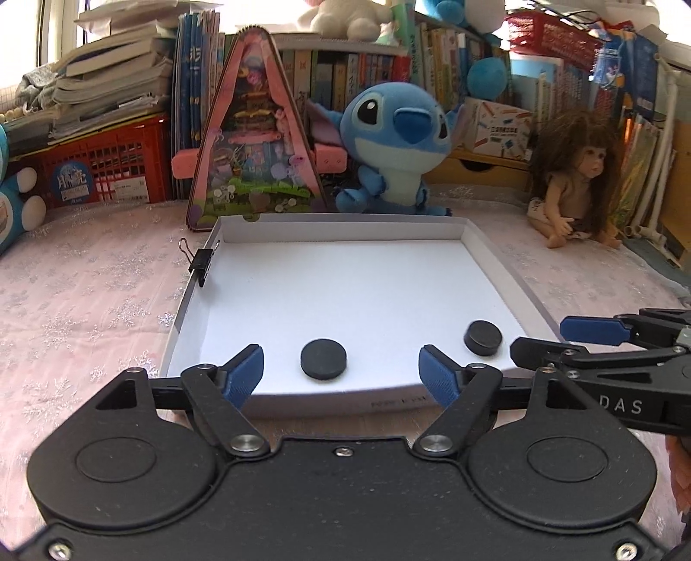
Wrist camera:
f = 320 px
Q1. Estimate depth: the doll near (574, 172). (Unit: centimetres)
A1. 42.6 cm

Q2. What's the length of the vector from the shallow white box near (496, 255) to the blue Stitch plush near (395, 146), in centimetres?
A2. 17.2 cm

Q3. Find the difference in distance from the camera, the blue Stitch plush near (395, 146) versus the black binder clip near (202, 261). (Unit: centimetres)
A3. 9.4 cm

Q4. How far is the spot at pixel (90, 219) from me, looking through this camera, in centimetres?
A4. 37.6 cm

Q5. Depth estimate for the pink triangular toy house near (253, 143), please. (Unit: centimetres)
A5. 35.4 cm

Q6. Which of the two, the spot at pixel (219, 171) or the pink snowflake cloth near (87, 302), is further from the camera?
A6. the spot at pixel (219, 171)

